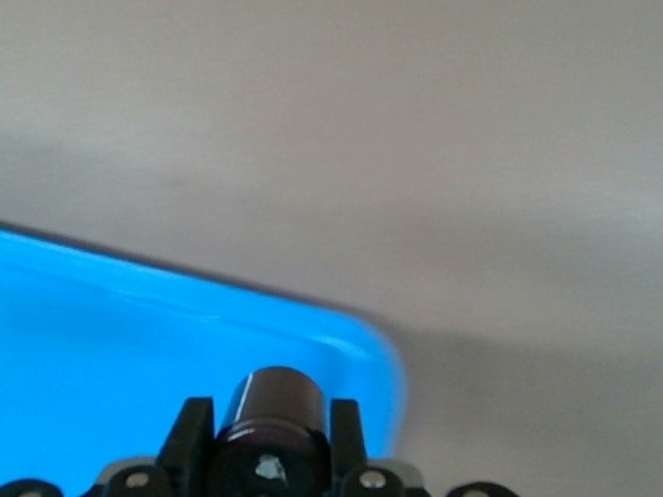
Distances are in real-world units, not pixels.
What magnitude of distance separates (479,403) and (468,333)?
3.7 cm

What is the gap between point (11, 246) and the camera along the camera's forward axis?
27.9 centimetres

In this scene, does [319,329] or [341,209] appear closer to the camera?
[319,329]

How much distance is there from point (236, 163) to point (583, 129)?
176 millimetres

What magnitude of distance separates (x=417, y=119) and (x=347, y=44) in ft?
0.171

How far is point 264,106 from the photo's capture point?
0.303 meters

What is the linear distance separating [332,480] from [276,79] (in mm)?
221

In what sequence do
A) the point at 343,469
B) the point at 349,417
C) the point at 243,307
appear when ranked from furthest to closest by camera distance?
the point at 243,307 → the point at 349,417 → the point at 343,469

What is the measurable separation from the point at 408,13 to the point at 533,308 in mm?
163

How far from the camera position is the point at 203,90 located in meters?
0.302

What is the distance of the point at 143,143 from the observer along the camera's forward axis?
30.4cm

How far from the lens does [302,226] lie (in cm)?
30.8

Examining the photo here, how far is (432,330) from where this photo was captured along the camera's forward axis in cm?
31.3

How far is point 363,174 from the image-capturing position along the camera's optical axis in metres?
0.306

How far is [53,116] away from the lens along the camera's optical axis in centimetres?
30.3

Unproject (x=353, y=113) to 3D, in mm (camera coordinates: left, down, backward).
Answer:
(-11, -69, -304)

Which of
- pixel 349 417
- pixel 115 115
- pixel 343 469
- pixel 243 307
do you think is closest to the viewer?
pixel 343 469

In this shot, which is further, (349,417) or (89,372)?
(89,372)

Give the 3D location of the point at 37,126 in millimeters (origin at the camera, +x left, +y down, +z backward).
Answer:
(153, -64, -303)

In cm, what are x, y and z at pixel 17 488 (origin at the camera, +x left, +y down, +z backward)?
(5.8, 4.5, -11.0)

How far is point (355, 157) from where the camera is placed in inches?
12.02

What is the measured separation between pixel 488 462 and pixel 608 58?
0.215 meters

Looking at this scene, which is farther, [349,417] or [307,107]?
[307,107]
